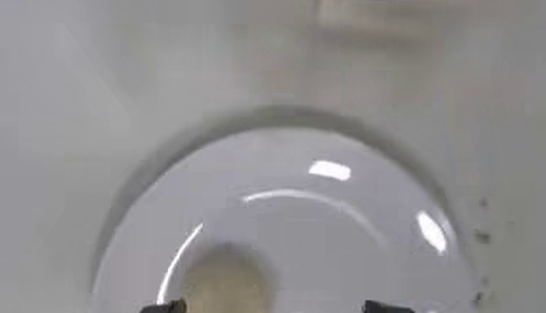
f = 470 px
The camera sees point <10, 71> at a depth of 373mm.
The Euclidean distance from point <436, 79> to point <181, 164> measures 233mm.
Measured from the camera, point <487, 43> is 436mm away.
